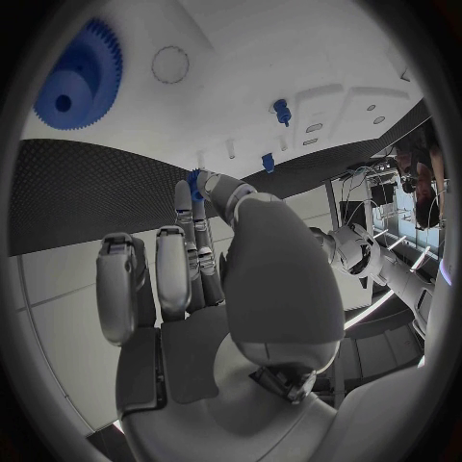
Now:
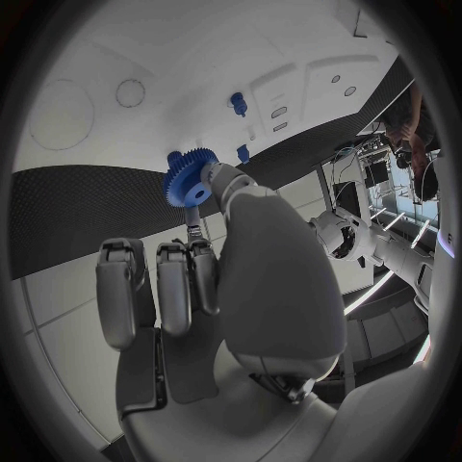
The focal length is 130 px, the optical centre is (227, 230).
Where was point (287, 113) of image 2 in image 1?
[321, 130]
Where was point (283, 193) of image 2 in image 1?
[289, 202]
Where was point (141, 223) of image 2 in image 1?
[148, 217]
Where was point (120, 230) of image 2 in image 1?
[125, 221]
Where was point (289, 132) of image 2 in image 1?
[315, 147]
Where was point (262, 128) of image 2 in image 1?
[292, 140]
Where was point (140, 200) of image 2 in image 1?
[151, 194]
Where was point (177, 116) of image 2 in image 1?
[215, 109]
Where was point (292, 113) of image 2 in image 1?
[324, 130]
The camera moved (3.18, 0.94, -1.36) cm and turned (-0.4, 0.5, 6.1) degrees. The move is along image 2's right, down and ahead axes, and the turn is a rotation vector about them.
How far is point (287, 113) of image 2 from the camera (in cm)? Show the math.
Match in image 1: (321, 130)
Lens distortion: too large to triangulate
Depth by eye ≈ 15.6 cm
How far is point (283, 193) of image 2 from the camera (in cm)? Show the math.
Match in image 1: (289, 202)
Lens distortion: too large to triangulate
Depth by eye ≈ 134.3 cm
